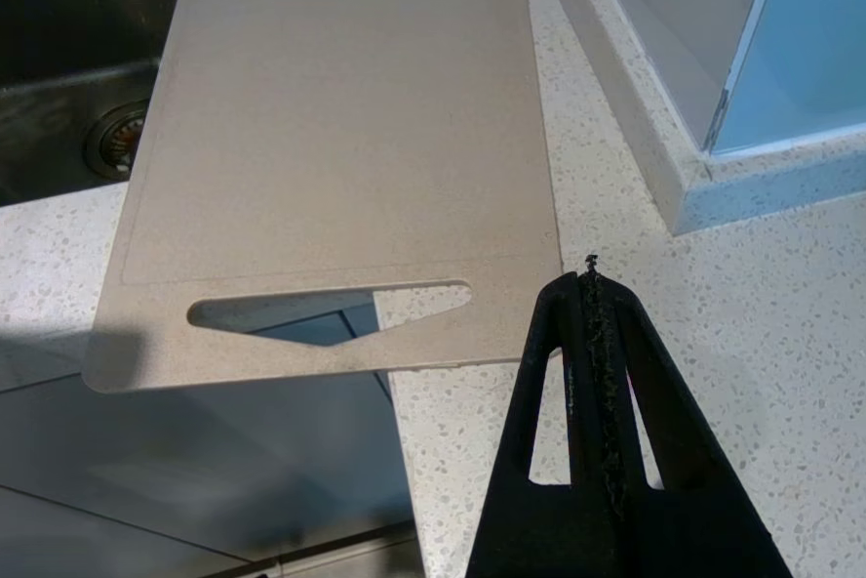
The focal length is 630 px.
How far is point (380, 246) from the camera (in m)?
0.347
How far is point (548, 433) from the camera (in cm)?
30.5
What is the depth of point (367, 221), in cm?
35.4
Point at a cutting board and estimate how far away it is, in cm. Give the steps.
Position in the image: (339, 147)
Edges: (132, 179), (546, 148)
Apparent size = √((546 - 132)² + (179 - 148)²) = 415 px
True size ≈ 24.5 cm
Depth = focal length × true size / apparent size = 630 × 24.5 / 415 = 37.2 cm
